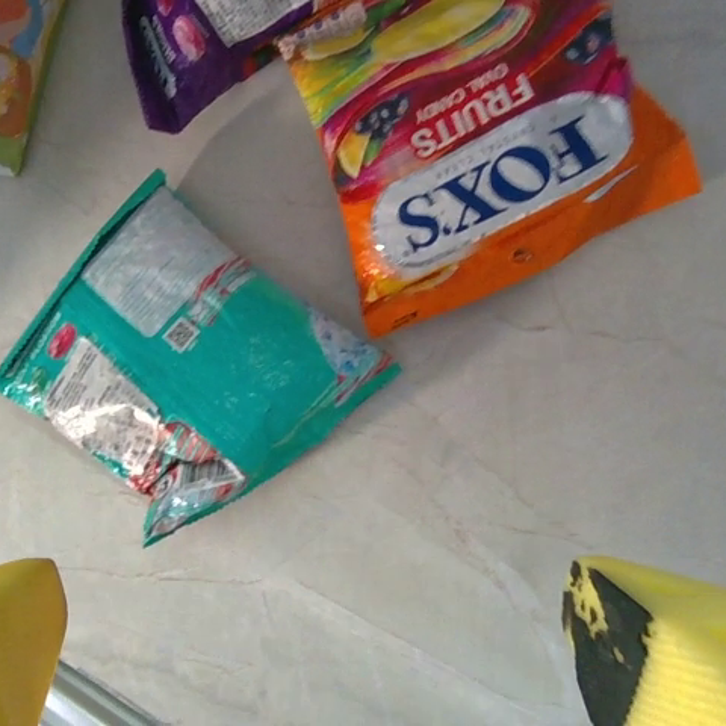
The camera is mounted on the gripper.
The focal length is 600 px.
Which word, left or right, makes 'the orange-red packet at (489, 129) is not to the ___ of the gripper' true from the camera's view?
[a] left [b] right
a
In a left-right flipped copy of this image, is the teal-green foil packet at (167, 356) to the right or left of the gripper?
[a] left [b] right
b
In the camera's view, shifting the gripper which way, left or right, would narrow the sideways gap to the orange-red packet at (489, 129)?
[a] left [b] right
b
